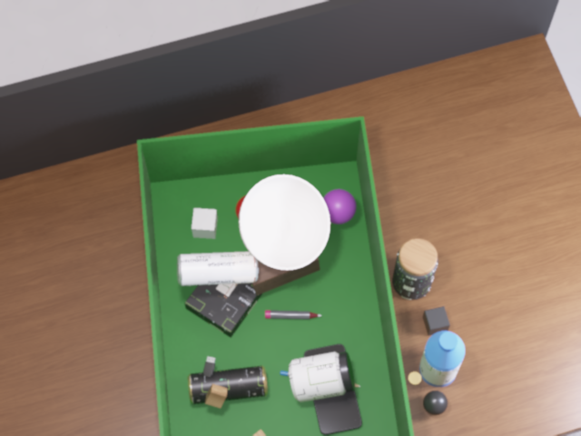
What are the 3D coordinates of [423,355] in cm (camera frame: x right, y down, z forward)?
(22.6, 23.4, 215.4)

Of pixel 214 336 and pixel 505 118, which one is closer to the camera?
pixel 214 336

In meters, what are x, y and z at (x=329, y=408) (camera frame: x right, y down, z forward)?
(0.067, 0.328, 2.185)

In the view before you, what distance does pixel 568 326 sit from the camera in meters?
2.26

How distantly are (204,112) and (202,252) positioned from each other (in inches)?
10.52

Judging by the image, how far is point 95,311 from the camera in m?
2.27

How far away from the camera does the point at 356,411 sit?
2182mm

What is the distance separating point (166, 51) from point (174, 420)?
63.3 centimetres

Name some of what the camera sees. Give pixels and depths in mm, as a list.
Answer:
- can [216, 268]: 2131 mm
- cube [436, 321]: 2223 mm

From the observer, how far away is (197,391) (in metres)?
2.16

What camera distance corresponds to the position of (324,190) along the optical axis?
2359mm

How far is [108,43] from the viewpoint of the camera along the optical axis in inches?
128.25

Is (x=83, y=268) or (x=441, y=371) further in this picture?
(x=83, y=268)

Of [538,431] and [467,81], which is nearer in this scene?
[538,431]

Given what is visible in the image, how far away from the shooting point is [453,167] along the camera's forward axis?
238.0 centimetres

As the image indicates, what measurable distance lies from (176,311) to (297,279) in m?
0.22

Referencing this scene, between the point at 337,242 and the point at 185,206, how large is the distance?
289mm

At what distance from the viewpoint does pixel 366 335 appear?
7.375 ft
